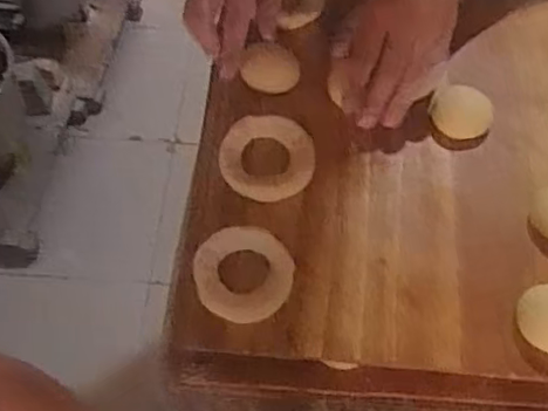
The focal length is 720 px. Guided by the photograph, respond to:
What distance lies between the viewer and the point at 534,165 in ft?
2.043

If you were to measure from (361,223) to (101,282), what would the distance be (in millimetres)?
1182

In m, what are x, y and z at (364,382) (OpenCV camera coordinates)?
(0.069, 0.135, 0.548)

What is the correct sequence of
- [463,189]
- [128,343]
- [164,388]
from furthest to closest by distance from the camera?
[128,343] > [463,189] > [164,388]

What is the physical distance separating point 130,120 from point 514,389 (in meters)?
1.420

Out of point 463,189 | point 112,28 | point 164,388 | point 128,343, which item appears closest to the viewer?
point 164,388

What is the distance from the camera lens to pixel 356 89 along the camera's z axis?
2.104 ft

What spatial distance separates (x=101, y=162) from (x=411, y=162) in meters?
1.277

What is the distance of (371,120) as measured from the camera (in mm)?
635

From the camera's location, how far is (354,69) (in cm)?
64.7

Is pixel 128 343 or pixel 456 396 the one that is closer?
pixel 456 396

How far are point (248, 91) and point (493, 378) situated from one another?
1.059ft

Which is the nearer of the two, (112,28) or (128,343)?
(128,343)

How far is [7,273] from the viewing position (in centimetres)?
160.1

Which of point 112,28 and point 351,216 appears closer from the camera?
point 351,216

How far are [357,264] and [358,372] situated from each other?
0.084 meters

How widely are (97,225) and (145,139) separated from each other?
0.245m

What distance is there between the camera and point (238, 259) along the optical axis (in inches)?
22.28

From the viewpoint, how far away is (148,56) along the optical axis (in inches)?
72.96

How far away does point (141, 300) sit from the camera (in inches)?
65.80

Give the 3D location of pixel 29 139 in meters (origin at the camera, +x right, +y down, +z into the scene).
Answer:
(-0.562, -0.151, 1.711)

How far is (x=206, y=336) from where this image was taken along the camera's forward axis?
55.5cm

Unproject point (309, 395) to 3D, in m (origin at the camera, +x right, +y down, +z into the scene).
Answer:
(0.028, 0.147, 0.555)
